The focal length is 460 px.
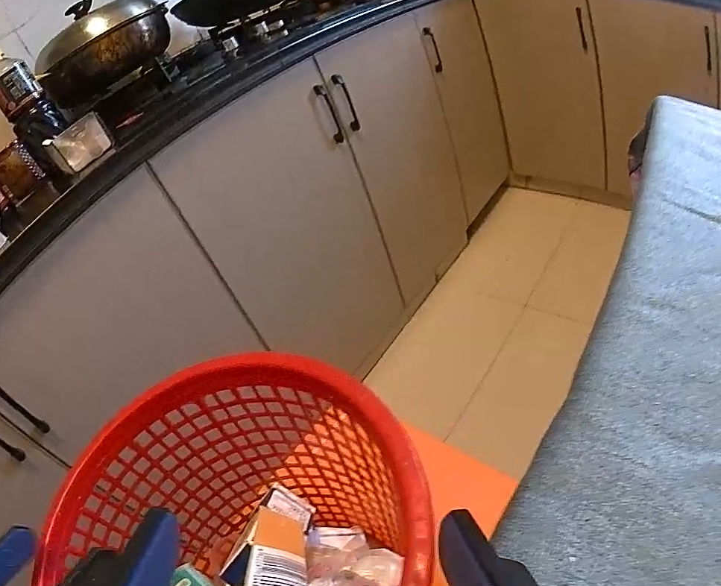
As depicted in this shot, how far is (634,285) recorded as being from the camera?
7.93 inches

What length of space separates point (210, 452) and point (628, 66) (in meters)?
1.419

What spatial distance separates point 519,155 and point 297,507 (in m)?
1.539

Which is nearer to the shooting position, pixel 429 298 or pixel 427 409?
pixel 427 409

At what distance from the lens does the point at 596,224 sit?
1379mm

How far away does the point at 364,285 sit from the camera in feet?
3.482

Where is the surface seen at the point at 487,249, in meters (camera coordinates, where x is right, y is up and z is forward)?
(0.405, 0.149, 1.420)

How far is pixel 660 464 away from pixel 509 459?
2.825 feet

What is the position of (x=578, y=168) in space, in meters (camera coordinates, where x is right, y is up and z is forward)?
(0.747, 0.459, 1.408)

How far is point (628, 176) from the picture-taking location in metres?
1.296

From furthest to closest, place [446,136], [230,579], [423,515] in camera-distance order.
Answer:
[446,136] → [230,579] → [423,515]

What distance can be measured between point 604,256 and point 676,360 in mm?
1274

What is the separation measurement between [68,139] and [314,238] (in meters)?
0.497

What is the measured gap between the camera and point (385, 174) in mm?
1029

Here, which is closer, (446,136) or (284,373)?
(284,373)

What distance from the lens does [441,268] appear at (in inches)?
52.80

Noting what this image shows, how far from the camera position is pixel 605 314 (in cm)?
19.5

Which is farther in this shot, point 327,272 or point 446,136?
point 446,136

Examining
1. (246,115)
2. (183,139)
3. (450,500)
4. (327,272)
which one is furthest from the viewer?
(327,272)

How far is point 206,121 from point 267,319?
1.242 ft

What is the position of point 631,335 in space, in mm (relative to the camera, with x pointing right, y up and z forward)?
(123, -13, 180)

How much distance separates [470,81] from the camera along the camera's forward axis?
1252 millimetres

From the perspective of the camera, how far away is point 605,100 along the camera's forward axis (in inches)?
46.22
